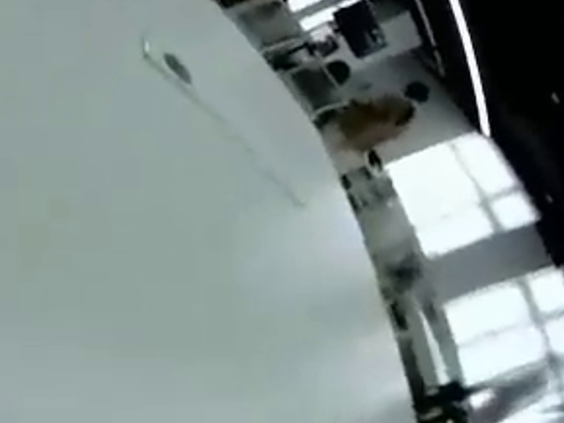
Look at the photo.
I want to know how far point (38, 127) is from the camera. About 0.17 meters.
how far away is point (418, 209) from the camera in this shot About 5.13 meters.
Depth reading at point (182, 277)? About 0.22 meters.
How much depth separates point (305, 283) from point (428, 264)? About 4.36 meters.
